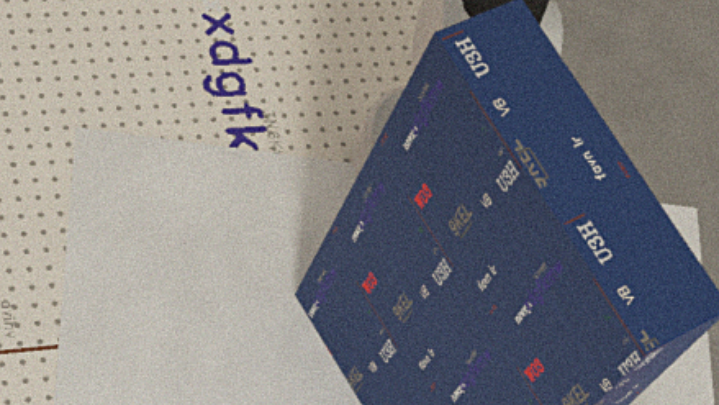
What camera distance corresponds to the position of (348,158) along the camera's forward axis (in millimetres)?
1119

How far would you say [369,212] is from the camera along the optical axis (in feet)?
3.088

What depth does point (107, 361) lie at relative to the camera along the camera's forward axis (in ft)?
3.334

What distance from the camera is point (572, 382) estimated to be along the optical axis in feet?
2.726

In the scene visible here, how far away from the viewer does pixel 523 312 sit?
2.772 feet

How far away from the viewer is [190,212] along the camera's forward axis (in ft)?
3.521

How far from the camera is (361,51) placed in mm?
1158

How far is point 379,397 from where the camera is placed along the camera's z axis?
101.8 cm

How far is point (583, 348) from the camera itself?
0.811 meters
